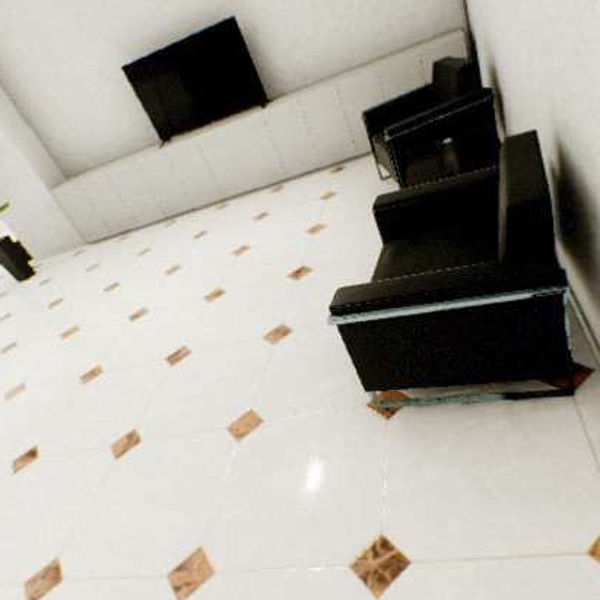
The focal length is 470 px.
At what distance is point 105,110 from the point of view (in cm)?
627

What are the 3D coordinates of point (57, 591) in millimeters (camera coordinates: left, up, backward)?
(1000, -1219, -1924)

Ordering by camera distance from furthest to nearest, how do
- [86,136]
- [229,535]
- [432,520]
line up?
[86,136], [229,535], [432,520]

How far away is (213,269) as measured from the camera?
14.1 feet

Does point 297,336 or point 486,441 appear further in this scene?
point 297,336

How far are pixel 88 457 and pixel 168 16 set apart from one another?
16.0 ft

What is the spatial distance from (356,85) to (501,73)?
2.07 metres

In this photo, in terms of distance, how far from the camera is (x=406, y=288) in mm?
1634

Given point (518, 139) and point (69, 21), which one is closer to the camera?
point (518, 139)

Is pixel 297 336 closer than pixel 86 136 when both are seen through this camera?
Yes

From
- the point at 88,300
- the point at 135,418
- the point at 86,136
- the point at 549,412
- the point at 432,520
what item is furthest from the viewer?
the point at 86,136

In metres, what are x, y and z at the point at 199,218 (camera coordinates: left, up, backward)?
(1.19, 0.95, -5.92)

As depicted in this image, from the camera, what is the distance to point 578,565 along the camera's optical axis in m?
1.21

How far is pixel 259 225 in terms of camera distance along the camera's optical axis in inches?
191

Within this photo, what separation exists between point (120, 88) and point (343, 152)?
9.27ft

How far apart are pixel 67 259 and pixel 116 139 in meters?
1.71

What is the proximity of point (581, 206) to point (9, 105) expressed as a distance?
6866mm

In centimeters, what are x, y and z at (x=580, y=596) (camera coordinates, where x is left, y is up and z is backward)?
(-78, -82, -115)

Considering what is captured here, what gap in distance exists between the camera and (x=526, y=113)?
2.52 m

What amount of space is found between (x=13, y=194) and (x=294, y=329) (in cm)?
553

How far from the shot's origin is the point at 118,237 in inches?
262

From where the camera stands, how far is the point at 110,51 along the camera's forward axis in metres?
5.88

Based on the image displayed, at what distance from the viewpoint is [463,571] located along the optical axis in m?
1.33
